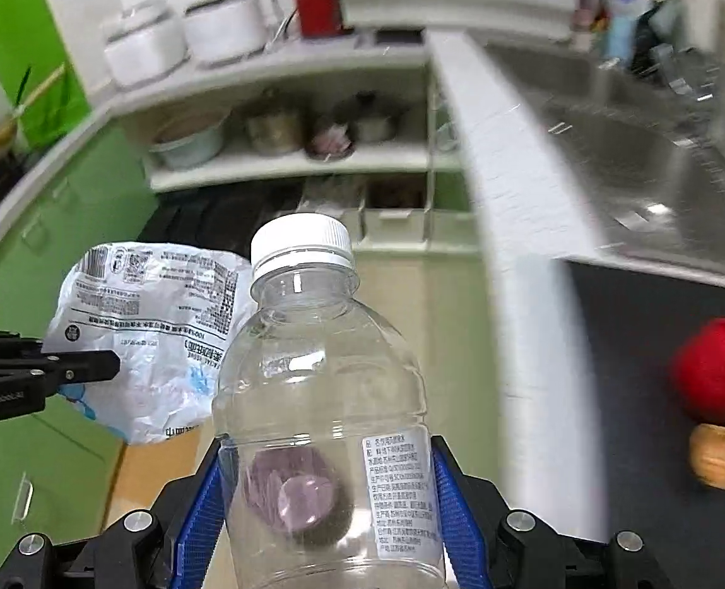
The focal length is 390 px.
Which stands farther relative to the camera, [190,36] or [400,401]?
[190,36]

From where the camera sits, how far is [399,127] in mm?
1208

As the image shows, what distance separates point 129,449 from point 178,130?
3.671 ft

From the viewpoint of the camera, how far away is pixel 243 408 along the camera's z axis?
91 millimetres

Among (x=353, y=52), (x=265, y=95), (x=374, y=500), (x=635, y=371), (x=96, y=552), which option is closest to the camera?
(x=96, y=552)

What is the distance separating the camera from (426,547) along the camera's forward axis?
0.081 m

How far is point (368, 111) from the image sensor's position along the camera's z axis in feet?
3.691

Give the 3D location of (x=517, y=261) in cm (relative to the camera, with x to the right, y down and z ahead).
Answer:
(10.3, -2.4, 24.3)

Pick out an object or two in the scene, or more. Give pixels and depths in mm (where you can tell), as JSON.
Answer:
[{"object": "white cap", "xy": [301, 244], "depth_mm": 107}, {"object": "clear empty bottle", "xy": [327, 459]}, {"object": "steel sink", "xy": [674, 175]}]

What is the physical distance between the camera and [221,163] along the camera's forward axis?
1.201 m

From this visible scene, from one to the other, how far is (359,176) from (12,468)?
1387 mm

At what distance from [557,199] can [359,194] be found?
1.079m

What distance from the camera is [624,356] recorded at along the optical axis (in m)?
0.189

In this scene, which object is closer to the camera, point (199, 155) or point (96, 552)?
point (96, 552)

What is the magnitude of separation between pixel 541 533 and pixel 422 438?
0.038 m

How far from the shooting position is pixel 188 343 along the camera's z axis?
0.763 ft

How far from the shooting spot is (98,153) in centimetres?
87.0

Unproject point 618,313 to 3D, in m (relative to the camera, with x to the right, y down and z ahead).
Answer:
(0.164, 0.006, 0.209)
